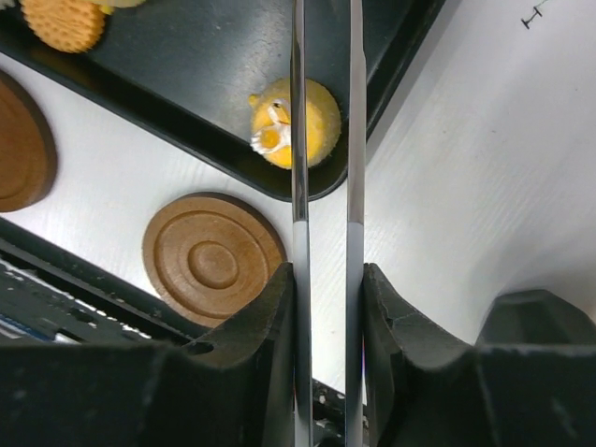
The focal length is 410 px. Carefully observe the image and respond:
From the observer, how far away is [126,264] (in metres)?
0.334

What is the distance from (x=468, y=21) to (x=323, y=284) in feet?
0.635

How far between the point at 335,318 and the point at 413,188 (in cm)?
11.8

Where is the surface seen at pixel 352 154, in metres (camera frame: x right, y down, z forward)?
(0.018, -0.022, 0.130)

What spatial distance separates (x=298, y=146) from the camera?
0.132 m

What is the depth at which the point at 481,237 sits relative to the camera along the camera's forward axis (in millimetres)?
258

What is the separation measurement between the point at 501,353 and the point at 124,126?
299 millimetres

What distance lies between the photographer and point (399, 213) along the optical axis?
265mm

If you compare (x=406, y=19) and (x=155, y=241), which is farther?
(x=155, y=241)

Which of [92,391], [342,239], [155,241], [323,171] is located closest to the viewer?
[92,391]

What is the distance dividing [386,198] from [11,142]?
0.874 ft

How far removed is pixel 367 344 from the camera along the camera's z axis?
0.381 ft

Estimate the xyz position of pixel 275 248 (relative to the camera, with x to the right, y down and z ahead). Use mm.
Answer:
(-15, 17, 286)

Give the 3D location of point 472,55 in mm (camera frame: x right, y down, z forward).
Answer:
(99, -95, 220)

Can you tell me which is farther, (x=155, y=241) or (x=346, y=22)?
(x=155, y=241)

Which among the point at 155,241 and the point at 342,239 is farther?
the point at 155,241

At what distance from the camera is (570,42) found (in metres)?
0.206

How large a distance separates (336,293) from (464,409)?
0.262m

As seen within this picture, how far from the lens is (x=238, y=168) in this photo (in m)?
0.258

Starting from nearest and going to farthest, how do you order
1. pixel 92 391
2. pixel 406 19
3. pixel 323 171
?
pixel 92 391, pixel 406 19, pixel 323 171

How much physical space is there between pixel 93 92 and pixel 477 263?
0.885ft

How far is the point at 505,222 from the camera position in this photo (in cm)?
25.0

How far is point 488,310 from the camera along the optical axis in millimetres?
277
